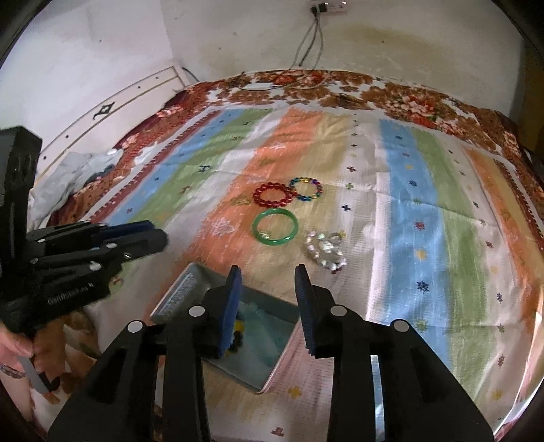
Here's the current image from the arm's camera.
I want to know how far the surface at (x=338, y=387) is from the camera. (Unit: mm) 45 millimetres
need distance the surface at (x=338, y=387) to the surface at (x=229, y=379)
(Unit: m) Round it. 0.21 metres
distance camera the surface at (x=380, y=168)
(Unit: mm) 402 millimetres
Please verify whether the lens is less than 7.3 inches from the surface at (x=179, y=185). no
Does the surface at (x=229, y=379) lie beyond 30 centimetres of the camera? no
